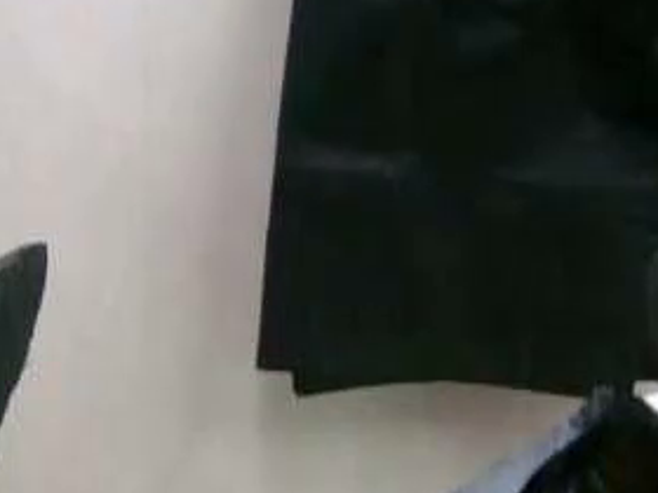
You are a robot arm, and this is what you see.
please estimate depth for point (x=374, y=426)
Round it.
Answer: 26 in
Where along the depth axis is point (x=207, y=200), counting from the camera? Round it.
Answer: 23 in
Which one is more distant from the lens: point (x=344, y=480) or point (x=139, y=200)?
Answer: point (x=344, y=480)
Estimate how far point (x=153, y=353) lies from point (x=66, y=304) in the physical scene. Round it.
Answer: 3 in
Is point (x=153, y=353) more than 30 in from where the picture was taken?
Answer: no
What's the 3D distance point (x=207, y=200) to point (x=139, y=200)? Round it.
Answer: 2 in
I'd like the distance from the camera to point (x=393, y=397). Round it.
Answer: 26 in
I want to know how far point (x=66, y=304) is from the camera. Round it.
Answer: 23 in
